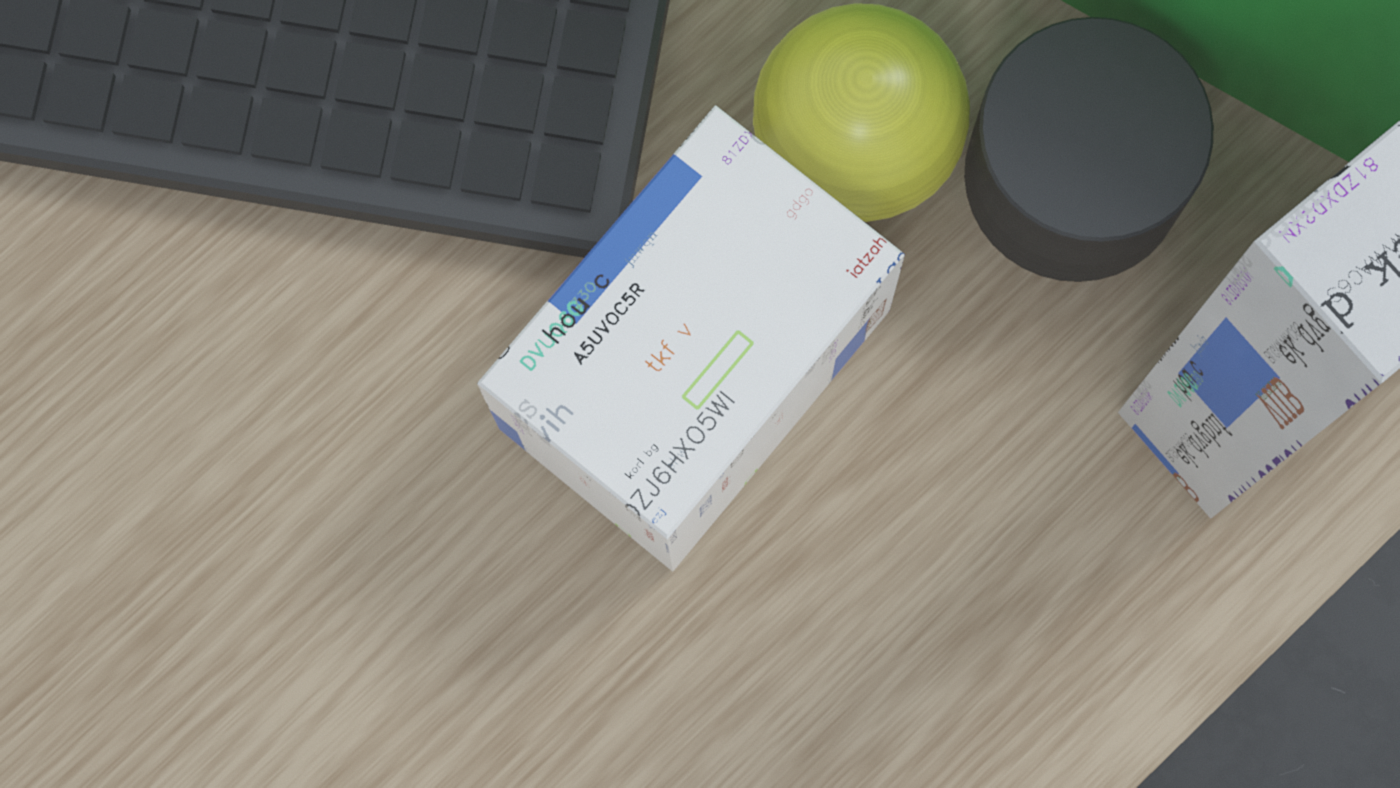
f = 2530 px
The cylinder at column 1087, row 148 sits 64 cm from the camera.
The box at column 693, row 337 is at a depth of 62 cm.
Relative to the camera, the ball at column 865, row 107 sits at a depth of 63 cm.
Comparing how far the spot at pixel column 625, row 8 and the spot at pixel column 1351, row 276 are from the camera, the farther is the spot at pixel column 625, row 8.
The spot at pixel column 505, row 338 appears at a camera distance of 68 cm.
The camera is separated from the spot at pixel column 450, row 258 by 68 cm.
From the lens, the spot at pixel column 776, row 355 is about 61 cm away.
